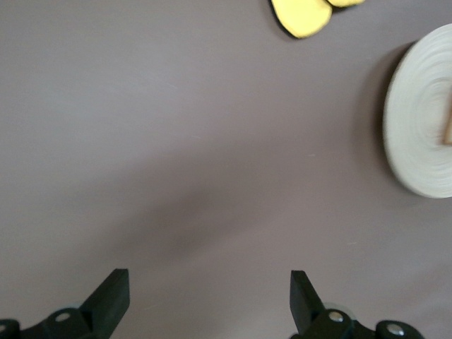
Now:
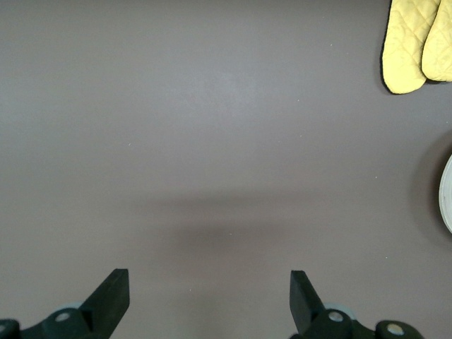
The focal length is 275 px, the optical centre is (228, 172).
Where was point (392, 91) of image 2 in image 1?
[295, 35]
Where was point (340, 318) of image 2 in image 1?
on the gripper
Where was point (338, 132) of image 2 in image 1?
[245, 113]
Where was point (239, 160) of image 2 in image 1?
[118, 204]
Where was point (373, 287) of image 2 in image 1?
[347, 283]
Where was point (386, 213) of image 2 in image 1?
[336, 194]
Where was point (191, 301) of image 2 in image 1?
out of view
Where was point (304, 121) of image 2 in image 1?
[192, 114]
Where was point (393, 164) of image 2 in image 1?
[326, 131]
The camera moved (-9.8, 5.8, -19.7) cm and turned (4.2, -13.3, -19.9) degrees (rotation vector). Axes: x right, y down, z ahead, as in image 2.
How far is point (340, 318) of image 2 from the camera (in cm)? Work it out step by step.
In image 1: it moves with the camera, so can't triangulate
Depth by eye: about 10.2 cm
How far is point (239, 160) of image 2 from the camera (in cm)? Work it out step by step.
In image 1: (118, 204)
Lens distortion: small
Corrected for the turn = (118, 204) rotated by (-4.2, 13.3, 19.9) degrees = (178, 195)
Disparity in x = 178 - 239 = -61 px
Pixels from centre = 178 - 228 = -50 px
Depth = (focal length * move right - pixels from centre * move ahead) / disparity = (275 * (-9.8) - (-50) * (-19.7)) / (-61) = (-2695 - 985) / (-61) = -3680 / (-61) = 60.3 cm
